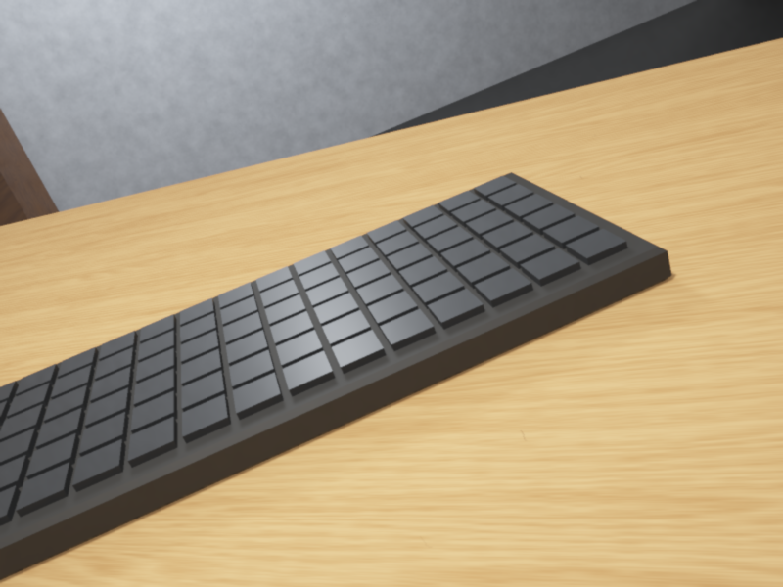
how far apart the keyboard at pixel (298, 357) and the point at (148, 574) ~3.4 inches
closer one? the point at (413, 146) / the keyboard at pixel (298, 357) The keyboard at pixel (298, 357) is the nearer one.
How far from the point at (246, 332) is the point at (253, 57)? That's roughly 119.3 inches.
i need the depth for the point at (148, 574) Maybe 8.5 inches.
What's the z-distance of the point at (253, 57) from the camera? The depth is 122.5 inches.
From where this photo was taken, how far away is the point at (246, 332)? Close to 11.8 inches.
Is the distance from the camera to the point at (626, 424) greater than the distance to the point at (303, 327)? no
